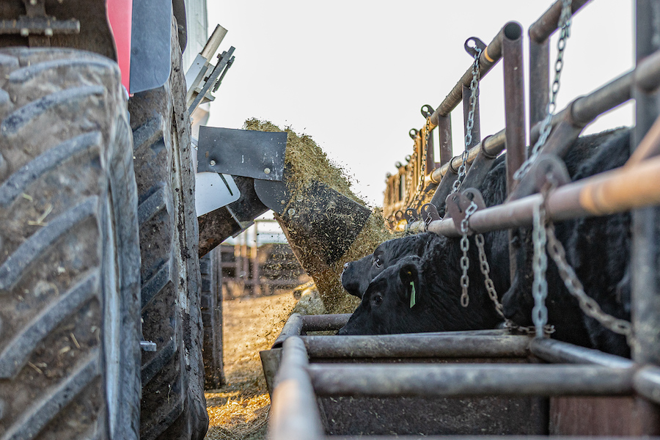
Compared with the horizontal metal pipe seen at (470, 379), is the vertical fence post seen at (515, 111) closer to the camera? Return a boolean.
False

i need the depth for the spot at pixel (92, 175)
5.6 ft

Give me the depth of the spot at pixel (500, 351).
7.2 ft

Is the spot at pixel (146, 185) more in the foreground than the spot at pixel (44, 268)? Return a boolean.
False

